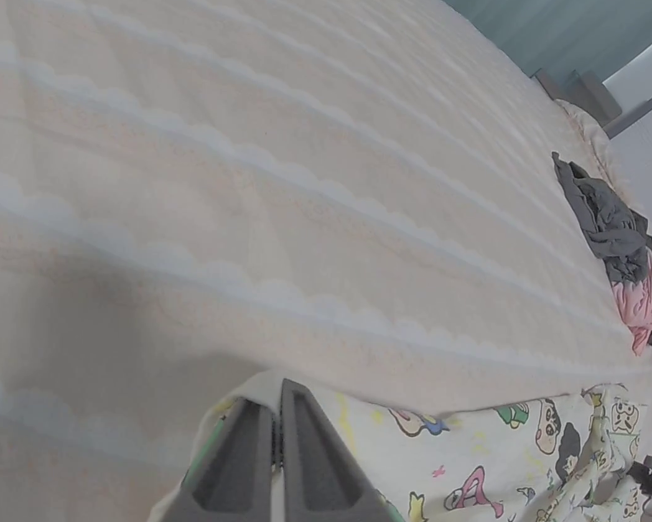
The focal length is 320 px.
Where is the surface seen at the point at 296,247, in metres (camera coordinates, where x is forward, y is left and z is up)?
(0.174, 0.016, 0.007)

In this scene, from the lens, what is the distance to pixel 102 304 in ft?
0.36

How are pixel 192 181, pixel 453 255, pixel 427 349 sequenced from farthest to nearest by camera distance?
pixel 453 255
pixel 427 349
pixel 192 181

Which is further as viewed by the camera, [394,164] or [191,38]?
[394,164]

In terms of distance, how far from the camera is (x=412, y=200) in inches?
9.80

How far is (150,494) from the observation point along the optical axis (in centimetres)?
9.7

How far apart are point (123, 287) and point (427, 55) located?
1.680ft

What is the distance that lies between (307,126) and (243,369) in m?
0.16

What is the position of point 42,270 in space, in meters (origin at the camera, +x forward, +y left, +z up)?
(0.100, 0.113, -0.007)

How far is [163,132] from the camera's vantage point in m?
0.15

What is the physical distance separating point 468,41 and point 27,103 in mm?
927

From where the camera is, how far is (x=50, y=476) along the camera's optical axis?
79mm

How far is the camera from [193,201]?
0.15 m

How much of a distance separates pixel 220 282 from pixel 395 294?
0.11 meters

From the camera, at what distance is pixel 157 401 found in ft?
0.37

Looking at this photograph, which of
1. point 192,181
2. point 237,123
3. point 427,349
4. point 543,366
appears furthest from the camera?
point 543,366

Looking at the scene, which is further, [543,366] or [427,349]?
[543,366]

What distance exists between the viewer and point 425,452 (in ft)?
0.49

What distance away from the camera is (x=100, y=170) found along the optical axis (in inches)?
4.96

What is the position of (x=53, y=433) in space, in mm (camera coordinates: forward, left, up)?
(86, 95, -67)

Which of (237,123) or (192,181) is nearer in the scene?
(192,181)

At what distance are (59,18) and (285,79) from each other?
0.570 ft

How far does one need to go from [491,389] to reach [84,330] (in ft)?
0.84
